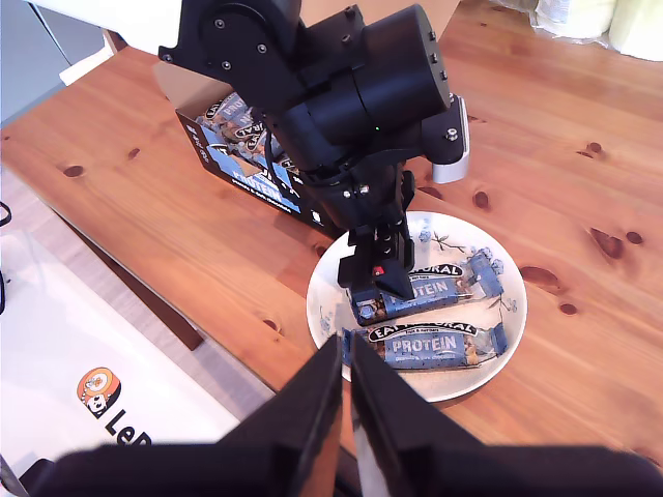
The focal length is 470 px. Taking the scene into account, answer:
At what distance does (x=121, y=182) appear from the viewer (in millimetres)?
628

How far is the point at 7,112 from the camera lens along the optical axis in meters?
1.995

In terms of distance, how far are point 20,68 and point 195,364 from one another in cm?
155.3

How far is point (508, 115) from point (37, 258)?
59.6 cm

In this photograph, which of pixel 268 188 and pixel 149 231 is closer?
pixel 268 188

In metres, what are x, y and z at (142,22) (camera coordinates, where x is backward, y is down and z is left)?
(-0.241, -0.117, 0.100)

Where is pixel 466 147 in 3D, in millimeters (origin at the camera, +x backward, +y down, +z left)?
(-298, -66, -81)

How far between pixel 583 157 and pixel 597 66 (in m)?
0.178

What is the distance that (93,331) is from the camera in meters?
0.476

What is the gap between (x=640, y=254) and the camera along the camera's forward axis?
457 mm

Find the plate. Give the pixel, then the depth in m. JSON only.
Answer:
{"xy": [508, 269], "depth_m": 0.429}

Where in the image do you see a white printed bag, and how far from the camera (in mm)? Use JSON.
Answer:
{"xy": [105, 393], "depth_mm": 428}

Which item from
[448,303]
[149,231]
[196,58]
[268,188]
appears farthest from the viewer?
[149,231]

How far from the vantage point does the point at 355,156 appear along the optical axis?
30.1 centimetres

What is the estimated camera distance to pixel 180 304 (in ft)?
1.637

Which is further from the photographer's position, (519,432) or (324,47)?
(519,432)

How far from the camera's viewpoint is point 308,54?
0.847ft

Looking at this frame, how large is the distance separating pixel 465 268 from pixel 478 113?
26.0 cm

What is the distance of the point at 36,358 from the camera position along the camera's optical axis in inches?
18.15
